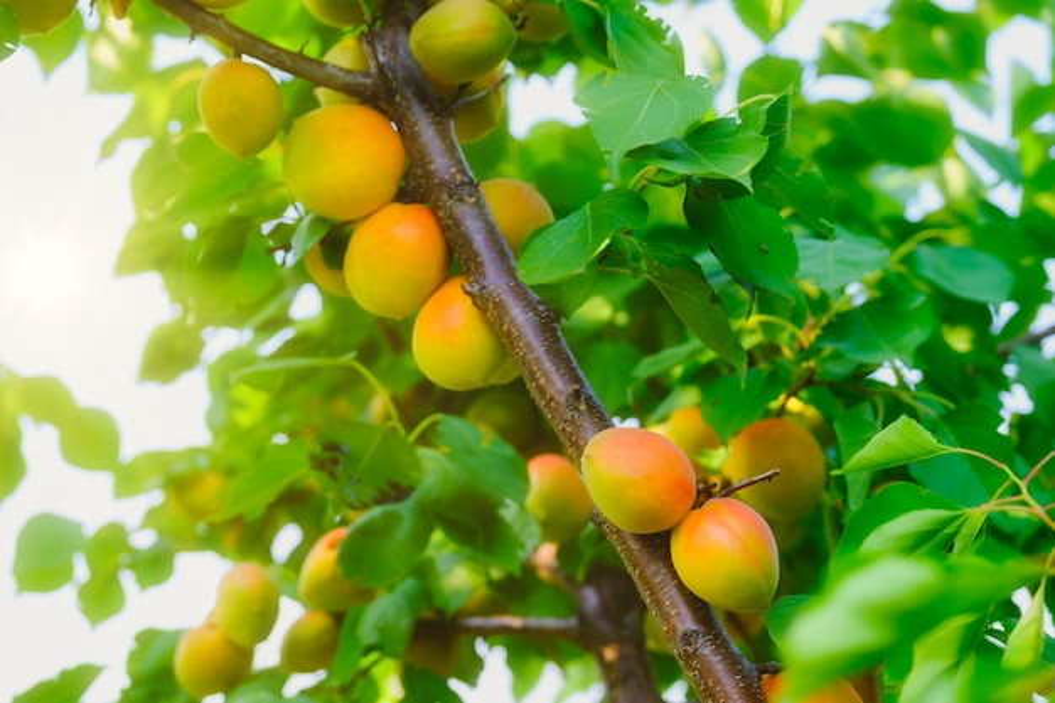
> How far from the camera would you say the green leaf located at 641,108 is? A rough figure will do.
I'd estimate 24 in.
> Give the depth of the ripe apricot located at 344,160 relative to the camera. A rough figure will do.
About 27 in.
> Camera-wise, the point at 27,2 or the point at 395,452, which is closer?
The point at 27,2 is in front.
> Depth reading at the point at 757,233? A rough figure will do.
Its depth is about 26 in.
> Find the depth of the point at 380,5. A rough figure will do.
Looks like 29 in.
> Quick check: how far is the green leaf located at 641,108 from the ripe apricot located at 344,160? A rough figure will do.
The distance is about 6 in.
